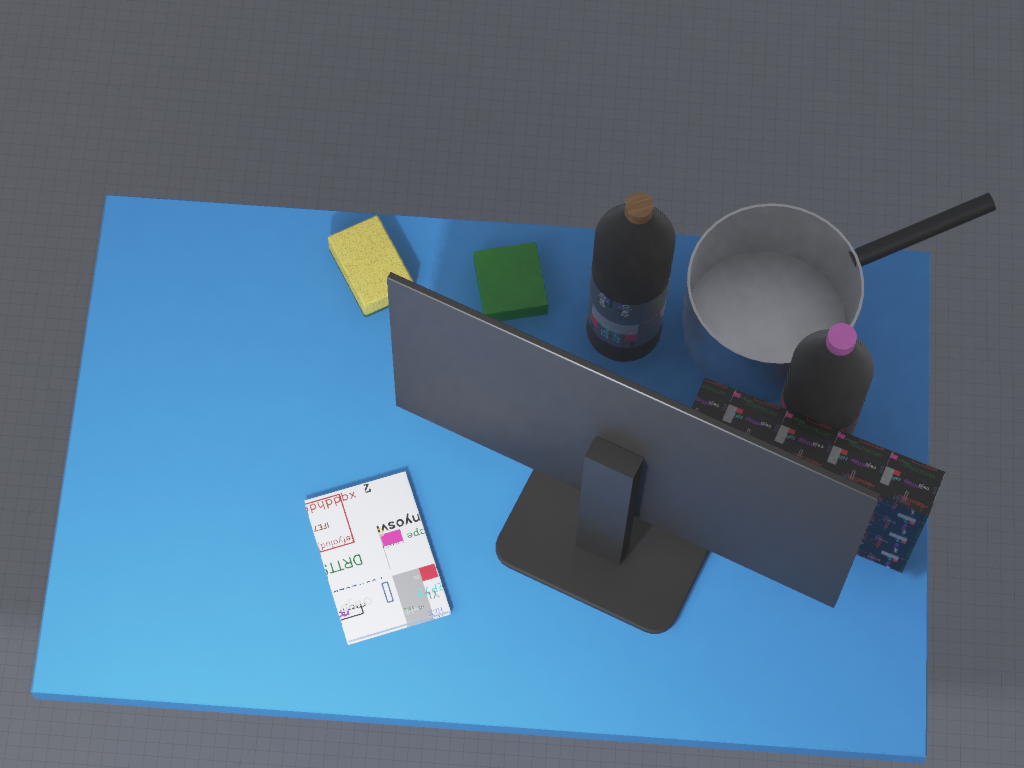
From where this photo was taken, how far away is the spot at x=210, y=415? I'd estimate 294 centimeters.
Work out how far the monitor seen at x=623, y=468 is from the camera's viewpoint. The camera is 262 centimeters from the monitor seen at x=623, y=468.
For this image, determine the depth of the bottle seen at x=629, y=279. Around 277 centimeters.
So how far away from us is the box seen at x=510, y=282 in this picture? Somewhere near 298 centimeters.
Where along the depth axis is the spot at x=215, y=259, counting from the camera? Maybe 302 centimeters.
Length of the straight line joining the book seen at x=377, y=558 and the box seen at x=510, y=282? 37 centimeters or so.
